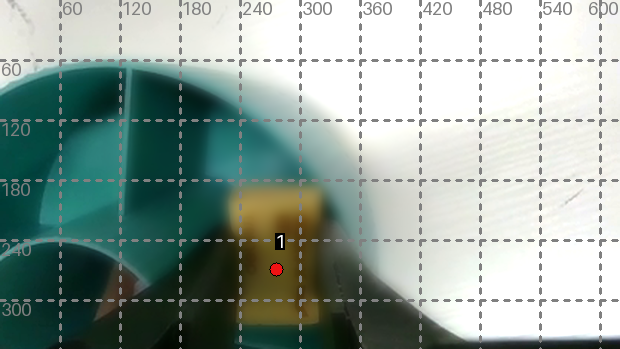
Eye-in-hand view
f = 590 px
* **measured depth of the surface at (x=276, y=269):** 144mm.
